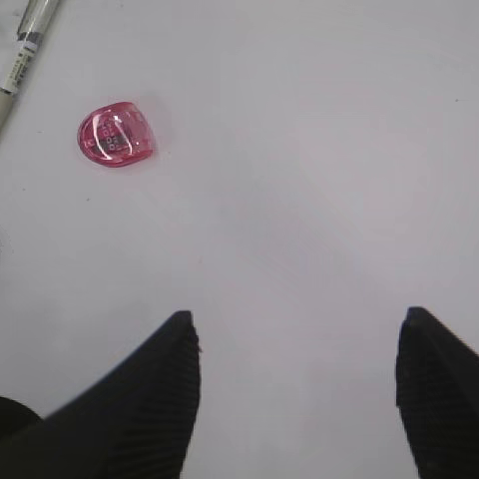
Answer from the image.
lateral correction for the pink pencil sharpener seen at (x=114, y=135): left
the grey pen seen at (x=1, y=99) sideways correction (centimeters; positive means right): -18
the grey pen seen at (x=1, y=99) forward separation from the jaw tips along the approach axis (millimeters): 209
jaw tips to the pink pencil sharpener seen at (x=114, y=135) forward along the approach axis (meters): 0.20
